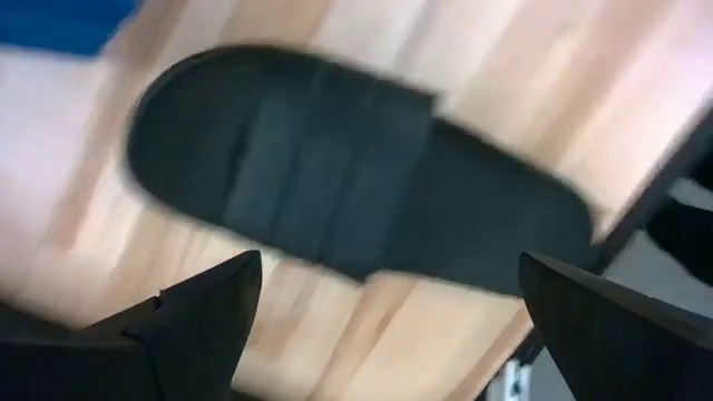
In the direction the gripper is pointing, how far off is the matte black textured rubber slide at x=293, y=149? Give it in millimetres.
78
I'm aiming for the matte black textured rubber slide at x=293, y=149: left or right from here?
left
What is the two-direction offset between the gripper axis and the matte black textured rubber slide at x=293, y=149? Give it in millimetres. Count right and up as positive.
[-43, 20]
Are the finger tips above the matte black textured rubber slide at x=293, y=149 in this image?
no
